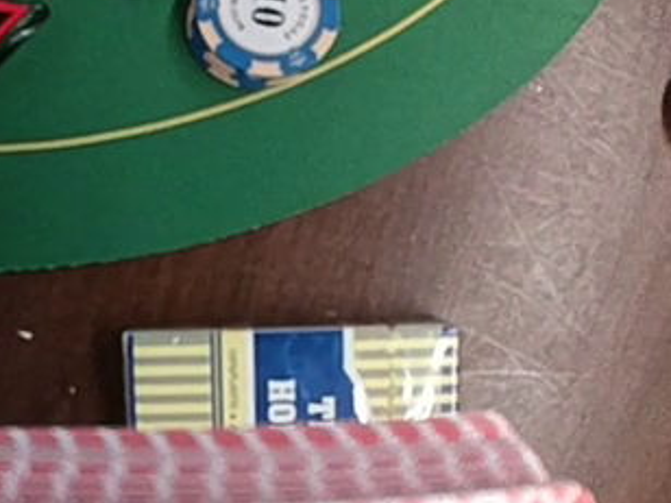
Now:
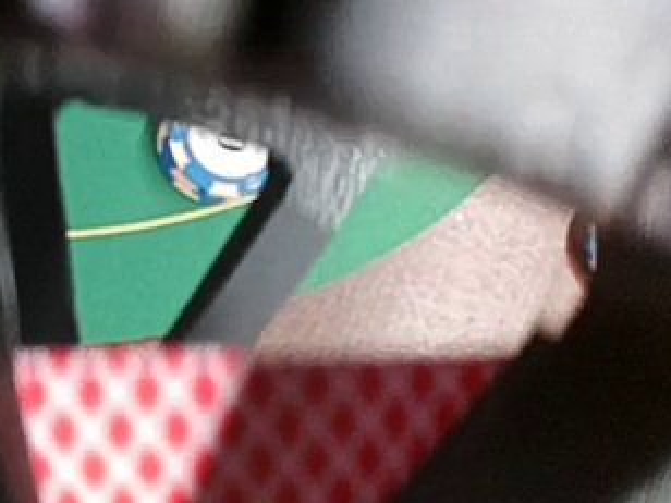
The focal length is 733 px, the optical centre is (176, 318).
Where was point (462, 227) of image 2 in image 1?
[543, 100]
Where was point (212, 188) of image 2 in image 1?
[251, 68]
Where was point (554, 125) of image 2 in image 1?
out of view
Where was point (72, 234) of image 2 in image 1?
[101, 137]
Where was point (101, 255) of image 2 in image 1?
[134, 158]
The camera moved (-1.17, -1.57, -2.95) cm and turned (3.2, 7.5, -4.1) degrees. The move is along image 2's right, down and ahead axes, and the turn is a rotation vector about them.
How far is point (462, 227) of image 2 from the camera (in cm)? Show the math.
Same point in image 1: (543, 100)
Lens distortion: too large to triangulate
Estimated depth ≈ 24.6 cm
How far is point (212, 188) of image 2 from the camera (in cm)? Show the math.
Same point in image 1: (251, 68)
Lens distortion: too large to triangulate
Estimated depth ≈ 22.4 cm
